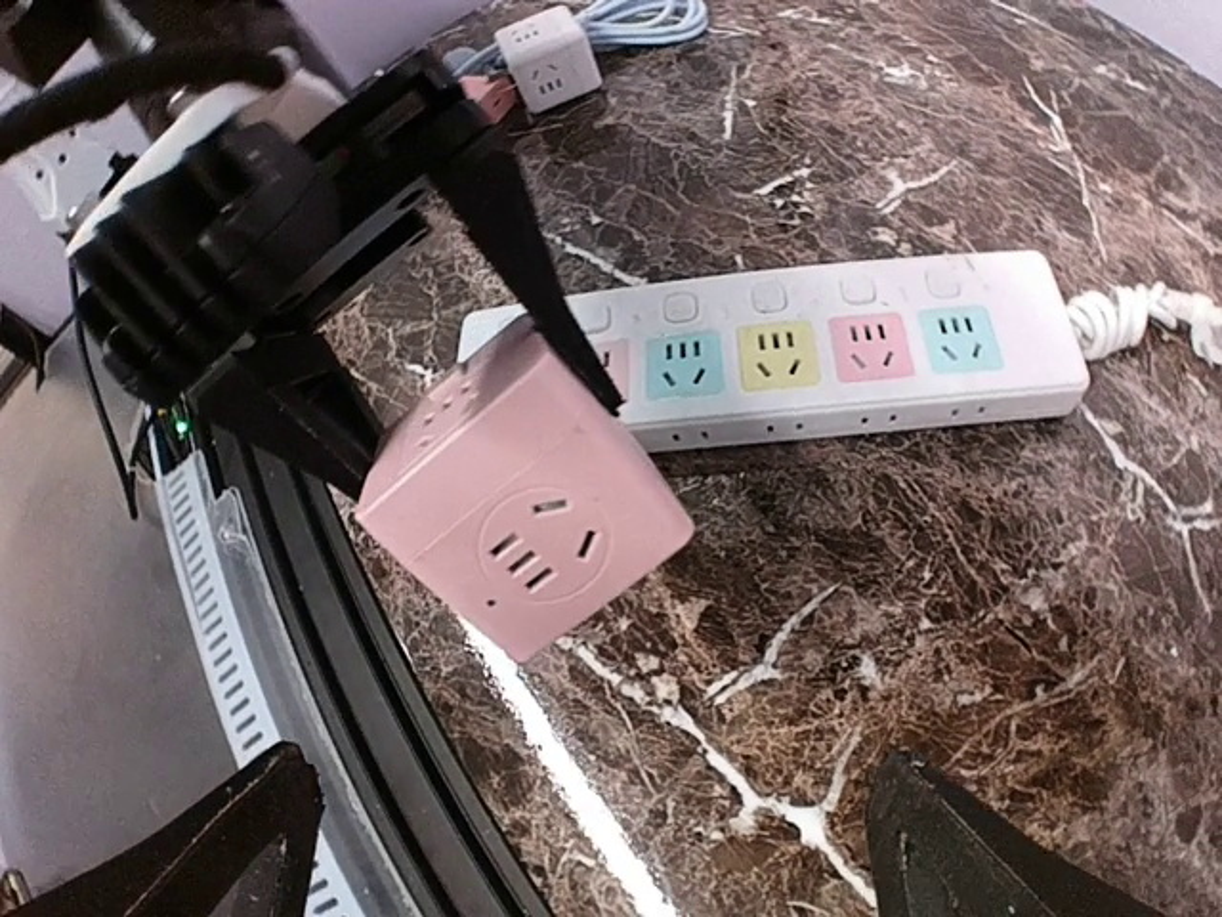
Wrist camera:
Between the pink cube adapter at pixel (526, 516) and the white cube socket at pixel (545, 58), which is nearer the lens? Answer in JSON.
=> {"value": "pink cube adapter"}
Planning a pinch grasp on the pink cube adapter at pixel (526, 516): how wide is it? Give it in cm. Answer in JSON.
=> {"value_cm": 5.8}
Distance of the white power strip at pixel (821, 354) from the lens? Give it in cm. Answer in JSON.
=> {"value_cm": 26.8}
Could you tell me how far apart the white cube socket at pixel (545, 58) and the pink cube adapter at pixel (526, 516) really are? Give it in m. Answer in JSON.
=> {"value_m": 0.378}
